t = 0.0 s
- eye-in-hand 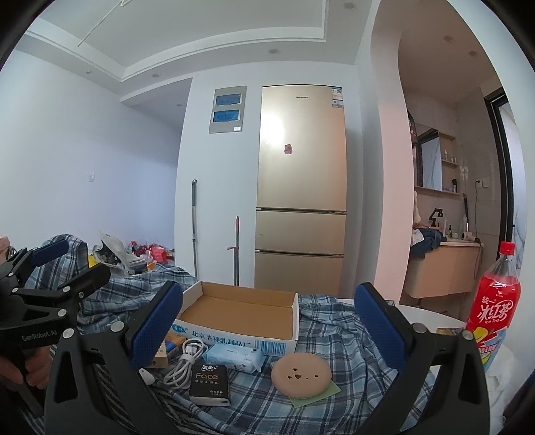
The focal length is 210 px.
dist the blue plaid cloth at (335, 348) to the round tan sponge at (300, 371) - 10.4 cm
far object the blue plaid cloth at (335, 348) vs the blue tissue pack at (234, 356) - the blue plaid cloth
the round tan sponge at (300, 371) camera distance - 22.2 cm
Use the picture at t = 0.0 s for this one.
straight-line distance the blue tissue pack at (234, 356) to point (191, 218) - 174.0 cm
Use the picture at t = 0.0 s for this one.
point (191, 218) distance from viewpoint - 183.4 cm
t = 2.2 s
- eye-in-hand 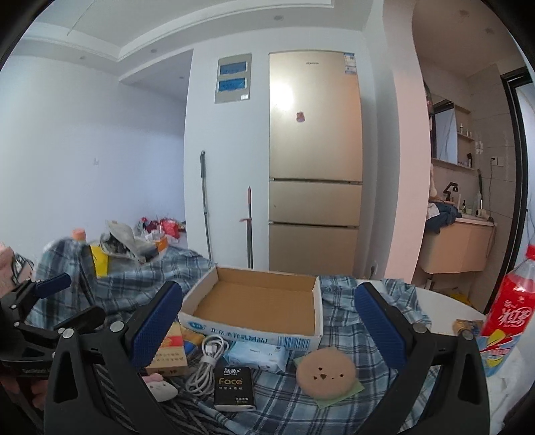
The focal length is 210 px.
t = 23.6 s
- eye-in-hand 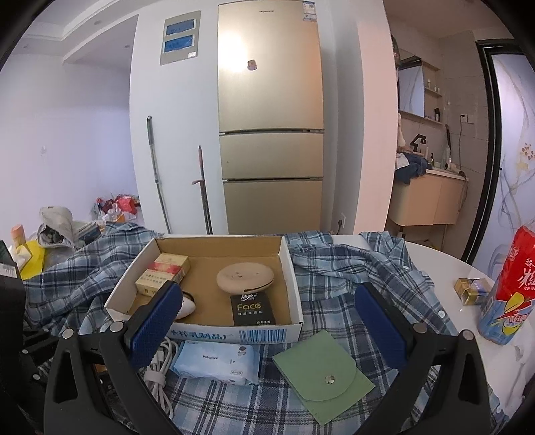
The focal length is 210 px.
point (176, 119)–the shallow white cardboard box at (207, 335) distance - 160.5 cm
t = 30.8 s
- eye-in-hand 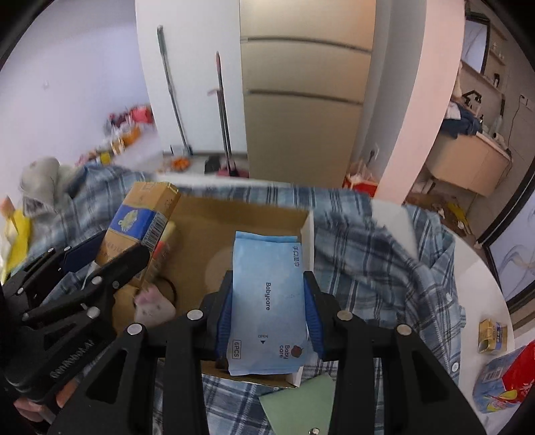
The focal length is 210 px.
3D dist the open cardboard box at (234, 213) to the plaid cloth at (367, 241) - 16.9 cm
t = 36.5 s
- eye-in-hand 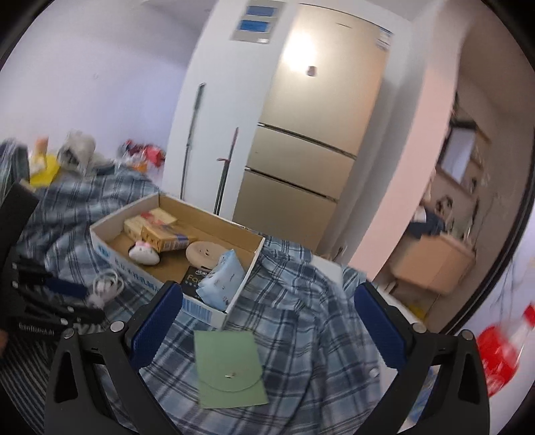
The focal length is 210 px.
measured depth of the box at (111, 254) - 22.1 cm
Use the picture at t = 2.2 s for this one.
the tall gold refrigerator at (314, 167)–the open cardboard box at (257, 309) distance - 87.1 cm
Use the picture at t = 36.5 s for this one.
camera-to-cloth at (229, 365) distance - 17.9 cm
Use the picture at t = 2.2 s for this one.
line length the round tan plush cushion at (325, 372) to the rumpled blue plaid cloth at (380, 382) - 8.6 cm
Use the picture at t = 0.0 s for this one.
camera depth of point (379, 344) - 7.4 cm
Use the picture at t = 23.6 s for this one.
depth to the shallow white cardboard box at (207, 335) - 19.2 cm
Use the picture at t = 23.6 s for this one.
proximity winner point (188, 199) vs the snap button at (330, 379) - the snap button at (330, 379)
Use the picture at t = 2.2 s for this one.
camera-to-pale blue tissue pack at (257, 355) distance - 23.9 cm
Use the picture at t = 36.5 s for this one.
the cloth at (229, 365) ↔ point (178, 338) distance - 6.5 cm
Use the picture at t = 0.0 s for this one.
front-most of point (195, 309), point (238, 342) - point (238, 342)
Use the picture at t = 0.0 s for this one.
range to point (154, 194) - 312.6 cm
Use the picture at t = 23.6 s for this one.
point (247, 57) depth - 76.6 cm
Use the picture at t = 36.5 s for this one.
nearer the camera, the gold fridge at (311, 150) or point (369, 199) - the gold fridge at (311, 150)
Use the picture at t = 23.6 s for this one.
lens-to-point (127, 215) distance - 240.1 cm
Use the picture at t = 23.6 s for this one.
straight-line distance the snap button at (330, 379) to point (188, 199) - 167.2 cm
